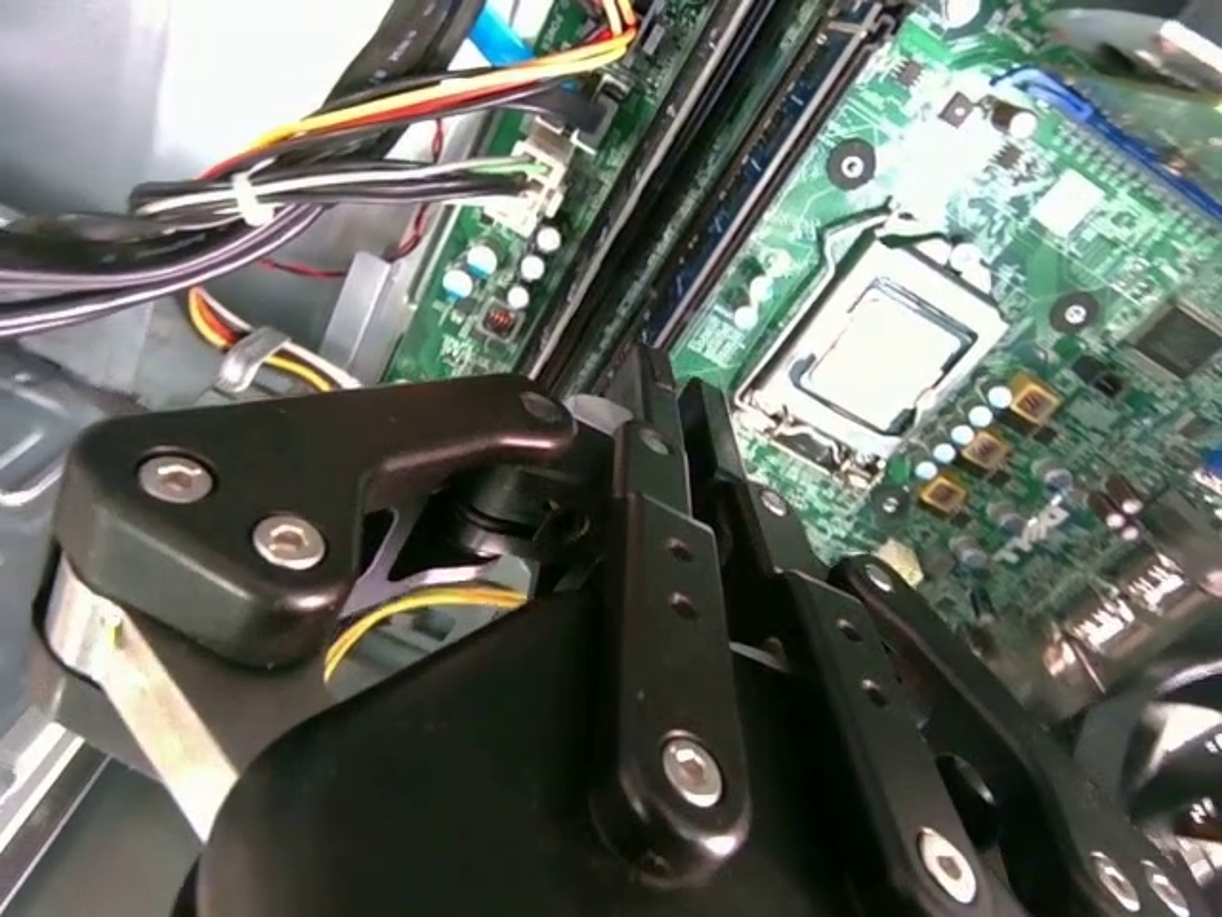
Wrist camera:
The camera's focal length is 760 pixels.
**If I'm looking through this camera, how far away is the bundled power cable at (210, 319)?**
19.1cm

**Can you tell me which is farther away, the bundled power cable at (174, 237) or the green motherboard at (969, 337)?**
the green motherboard

